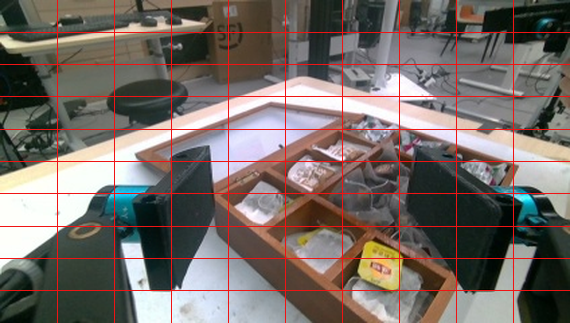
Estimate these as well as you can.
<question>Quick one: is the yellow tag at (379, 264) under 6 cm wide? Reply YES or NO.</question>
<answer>YES</answer>
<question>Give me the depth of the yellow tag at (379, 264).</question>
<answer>20.4 cm</answer>
